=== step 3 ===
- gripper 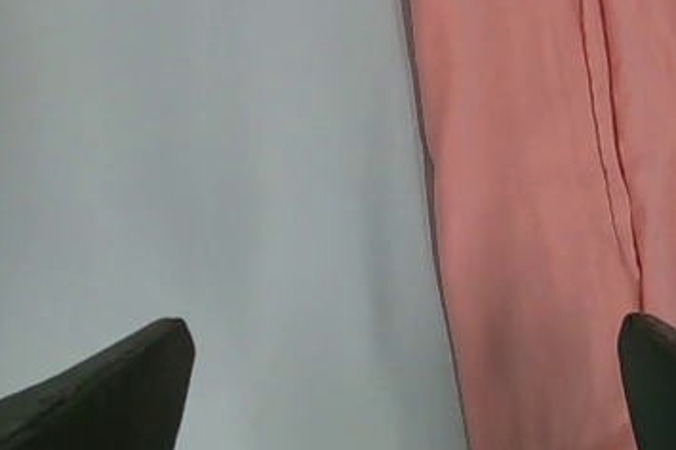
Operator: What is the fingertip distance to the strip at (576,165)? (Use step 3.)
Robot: Approximately 28.0 centimetres
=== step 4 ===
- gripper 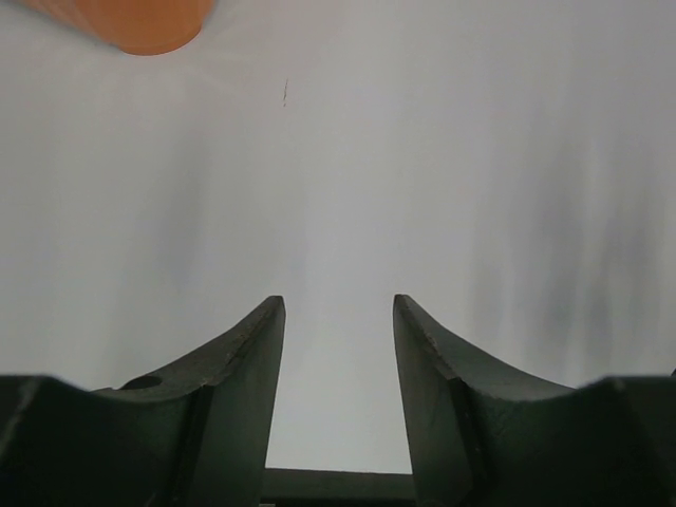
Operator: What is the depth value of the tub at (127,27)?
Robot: Approximately 28.9 centimetres
